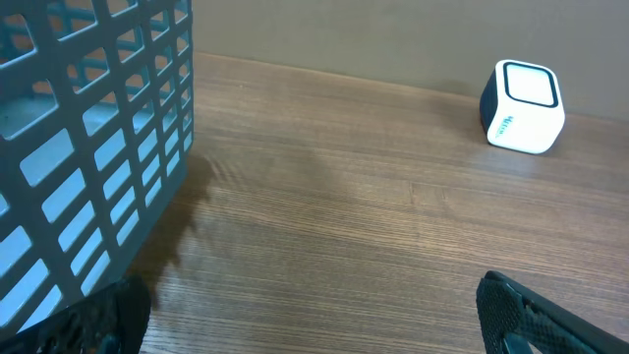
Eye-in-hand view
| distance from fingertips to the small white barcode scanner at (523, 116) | 17.6in. |
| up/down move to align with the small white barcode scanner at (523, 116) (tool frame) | Down 1.6in. |
